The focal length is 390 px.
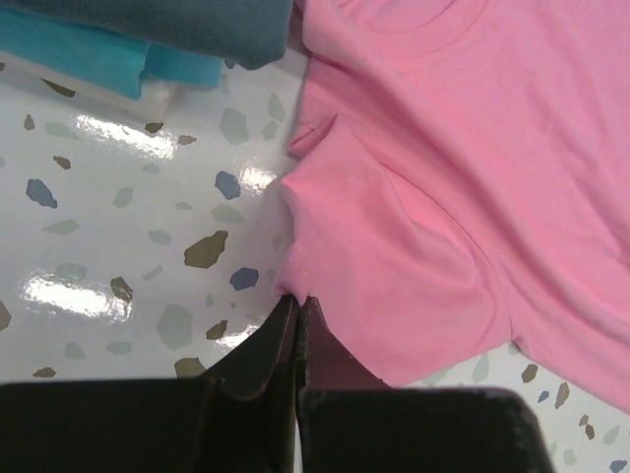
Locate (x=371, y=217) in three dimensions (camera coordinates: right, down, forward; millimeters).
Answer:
(29, -13, 221)

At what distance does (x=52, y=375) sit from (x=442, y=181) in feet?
0.771

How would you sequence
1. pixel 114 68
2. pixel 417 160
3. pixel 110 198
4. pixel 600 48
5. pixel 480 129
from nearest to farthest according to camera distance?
pixel 114 68, pixel 110 198, pixel 417 160, pixel 480 129, pixel 600 48

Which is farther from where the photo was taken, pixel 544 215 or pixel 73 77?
pixel 544 215

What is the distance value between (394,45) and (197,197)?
0.487 feet

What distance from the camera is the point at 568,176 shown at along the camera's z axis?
0.904ft

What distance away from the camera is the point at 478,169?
0.235 m

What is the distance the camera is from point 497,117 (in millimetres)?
256

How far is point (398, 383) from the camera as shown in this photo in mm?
236

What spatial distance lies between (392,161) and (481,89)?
88 mm

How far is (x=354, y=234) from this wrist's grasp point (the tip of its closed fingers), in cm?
7.9

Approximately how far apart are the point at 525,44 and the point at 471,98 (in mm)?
60

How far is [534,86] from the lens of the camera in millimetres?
263

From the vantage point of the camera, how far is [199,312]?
20.4cm

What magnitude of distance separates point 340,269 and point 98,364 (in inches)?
5.17

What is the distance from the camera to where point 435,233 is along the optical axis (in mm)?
236

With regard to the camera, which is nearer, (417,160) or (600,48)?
(417,160)

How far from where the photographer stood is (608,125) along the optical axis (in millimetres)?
288

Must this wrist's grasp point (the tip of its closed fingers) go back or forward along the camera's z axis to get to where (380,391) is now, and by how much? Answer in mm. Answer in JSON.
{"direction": "back", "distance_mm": 115}

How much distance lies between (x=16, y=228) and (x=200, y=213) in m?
0.083

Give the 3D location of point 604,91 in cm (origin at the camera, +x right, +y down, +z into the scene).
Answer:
(21.5, -11.2, 28.7)

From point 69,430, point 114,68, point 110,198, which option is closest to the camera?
point 69,430

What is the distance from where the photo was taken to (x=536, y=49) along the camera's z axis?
265 millimetres

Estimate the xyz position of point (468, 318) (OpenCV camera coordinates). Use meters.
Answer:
(0.095, 0.051, 0.246)

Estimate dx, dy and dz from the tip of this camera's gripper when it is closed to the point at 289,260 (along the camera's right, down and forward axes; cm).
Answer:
(-0.7, -1.4, 3.4)

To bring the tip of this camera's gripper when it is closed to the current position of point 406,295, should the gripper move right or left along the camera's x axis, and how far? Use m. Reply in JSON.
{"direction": "right", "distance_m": 0.060}

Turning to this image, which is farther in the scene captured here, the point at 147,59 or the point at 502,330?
the point at 502,330
